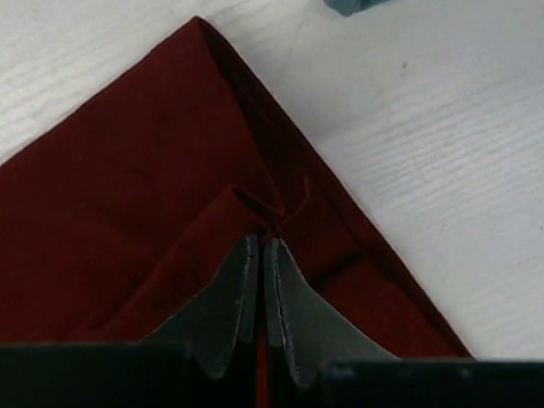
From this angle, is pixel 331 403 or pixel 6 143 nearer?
pixel 331 403

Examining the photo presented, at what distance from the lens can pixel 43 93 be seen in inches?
8.35

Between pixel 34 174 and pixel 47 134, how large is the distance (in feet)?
0.056

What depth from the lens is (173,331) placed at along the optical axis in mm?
85

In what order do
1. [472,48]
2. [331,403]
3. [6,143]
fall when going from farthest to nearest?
[6,143], [472,48], [331,403]

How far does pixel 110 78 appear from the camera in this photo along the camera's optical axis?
0.683ft

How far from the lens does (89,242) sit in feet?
0.734

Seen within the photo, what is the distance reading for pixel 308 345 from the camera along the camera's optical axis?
3.11 inches

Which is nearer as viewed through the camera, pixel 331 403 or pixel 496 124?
pixel 331 403

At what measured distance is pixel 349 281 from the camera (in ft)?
0.732

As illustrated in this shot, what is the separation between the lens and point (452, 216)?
0.706 feet

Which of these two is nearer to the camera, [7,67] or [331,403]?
[331,403]

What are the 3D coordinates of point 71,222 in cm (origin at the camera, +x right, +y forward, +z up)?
(-8.1, 22.3, -0.7)

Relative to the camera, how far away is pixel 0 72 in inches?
8.30

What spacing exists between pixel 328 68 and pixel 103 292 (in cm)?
12.8

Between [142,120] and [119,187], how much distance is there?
0.093 ft

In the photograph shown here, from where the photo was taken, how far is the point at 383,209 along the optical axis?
0.217 m

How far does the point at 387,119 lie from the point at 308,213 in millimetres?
46

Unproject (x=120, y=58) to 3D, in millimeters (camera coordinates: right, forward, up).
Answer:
(-57, 206, 54)

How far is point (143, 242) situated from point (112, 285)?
24 mm

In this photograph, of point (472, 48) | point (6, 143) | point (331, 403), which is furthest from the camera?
point (6, 143)

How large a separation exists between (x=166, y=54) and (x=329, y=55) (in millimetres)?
60

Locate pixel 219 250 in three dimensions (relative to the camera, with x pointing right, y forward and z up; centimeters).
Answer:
(-2.1, 22.0, -1.8)
